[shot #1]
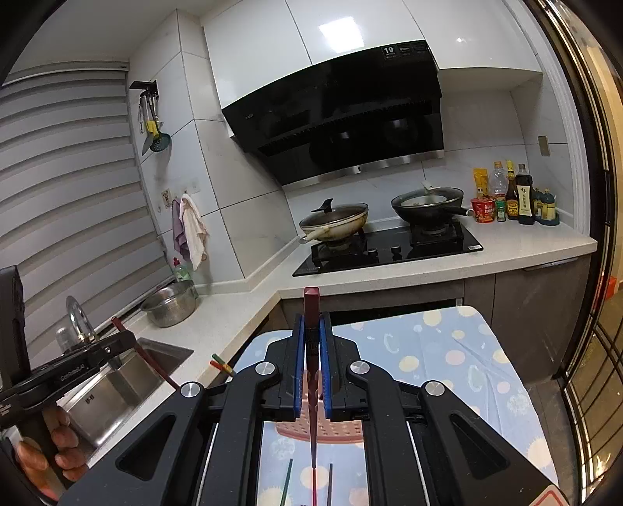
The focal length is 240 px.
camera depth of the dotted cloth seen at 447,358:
17.3 inches.
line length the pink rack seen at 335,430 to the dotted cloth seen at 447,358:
11.4 inches.
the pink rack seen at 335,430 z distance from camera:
13.0 inches.
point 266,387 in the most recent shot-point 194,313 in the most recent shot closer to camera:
Point 266,387 in the most recent shot.
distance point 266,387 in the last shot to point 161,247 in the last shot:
49.9 inches.
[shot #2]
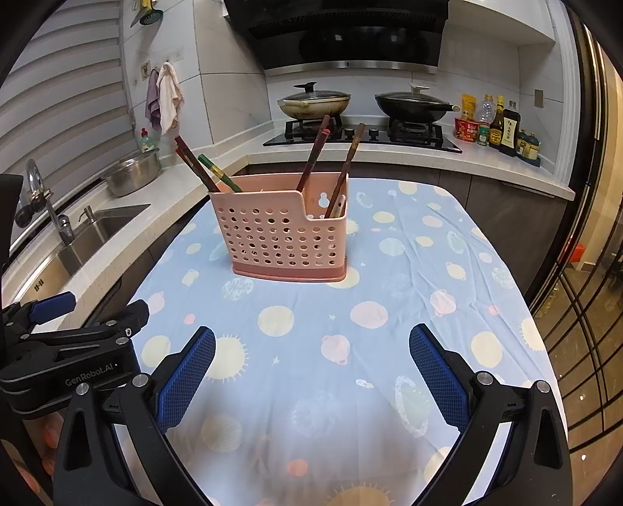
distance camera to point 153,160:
28.3 inches.
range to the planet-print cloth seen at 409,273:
14.0 inches.
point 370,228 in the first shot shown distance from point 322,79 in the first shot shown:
31.4 inches.
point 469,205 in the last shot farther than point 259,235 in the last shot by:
15.2 inches.
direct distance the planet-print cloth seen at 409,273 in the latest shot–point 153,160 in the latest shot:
36.8 inches.
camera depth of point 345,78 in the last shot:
38.6 inches.
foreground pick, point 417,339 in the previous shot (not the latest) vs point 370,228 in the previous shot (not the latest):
Point 417,339 in the previous shot (not the latest).
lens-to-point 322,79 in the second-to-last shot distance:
28.4 inches.
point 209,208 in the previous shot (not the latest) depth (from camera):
35.0 inches.
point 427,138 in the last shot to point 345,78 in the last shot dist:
23.0 inches.
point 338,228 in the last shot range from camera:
11.9 inches.
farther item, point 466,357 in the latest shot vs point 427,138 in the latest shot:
Point 427,138 in the latest shot.
